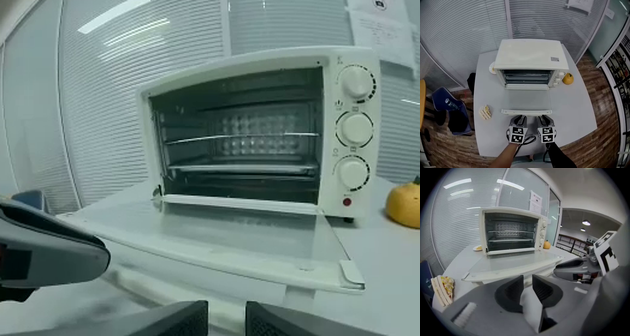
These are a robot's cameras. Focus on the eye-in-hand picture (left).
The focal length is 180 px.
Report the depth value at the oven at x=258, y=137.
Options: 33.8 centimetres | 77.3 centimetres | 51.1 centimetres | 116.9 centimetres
51.1 centimetres
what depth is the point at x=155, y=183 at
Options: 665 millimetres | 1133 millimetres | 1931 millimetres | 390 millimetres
390 millimetres
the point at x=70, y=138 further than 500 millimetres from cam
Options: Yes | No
Yes
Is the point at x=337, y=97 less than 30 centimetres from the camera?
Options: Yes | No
Yes
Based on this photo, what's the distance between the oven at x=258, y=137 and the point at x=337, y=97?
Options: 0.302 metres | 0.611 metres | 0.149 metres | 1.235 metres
0.302 metres
